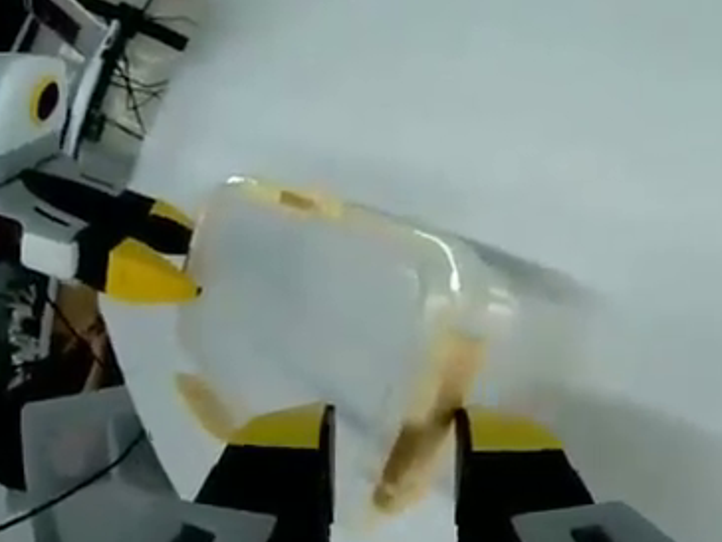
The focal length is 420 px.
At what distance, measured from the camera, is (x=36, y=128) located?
173mm

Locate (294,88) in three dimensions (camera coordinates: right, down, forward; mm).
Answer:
(-59, -155, 335)

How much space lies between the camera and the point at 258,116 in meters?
0.37

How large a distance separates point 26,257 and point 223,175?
25.3 cm

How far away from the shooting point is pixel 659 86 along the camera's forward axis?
0.446 ft

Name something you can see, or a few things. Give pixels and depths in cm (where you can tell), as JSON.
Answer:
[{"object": "yellow latch", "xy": [421, 417], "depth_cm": 11.7}, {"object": "container", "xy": [322, 308]}]

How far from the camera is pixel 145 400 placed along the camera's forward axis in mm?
454

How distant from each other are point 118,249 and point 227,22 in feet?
1.65

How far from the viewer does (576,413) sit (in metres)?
0.15

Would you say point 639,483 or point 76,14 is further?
point 76,14

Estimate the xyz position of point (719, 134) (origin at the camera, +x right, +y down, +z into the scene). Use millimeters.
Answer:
(144, -51, 117)

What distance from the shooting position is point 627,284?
0.463 feet

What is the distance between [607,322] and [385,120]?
6.93 inches

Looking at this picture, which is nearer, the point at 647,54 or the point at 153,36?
the point at 647,54

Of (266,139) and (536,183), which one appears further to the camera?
(266,139)

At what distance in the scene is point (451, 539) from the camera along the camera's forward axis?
0.562ft

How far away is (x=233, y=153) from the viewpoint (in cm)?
38.9

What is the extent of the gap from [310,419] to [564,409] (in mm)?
105
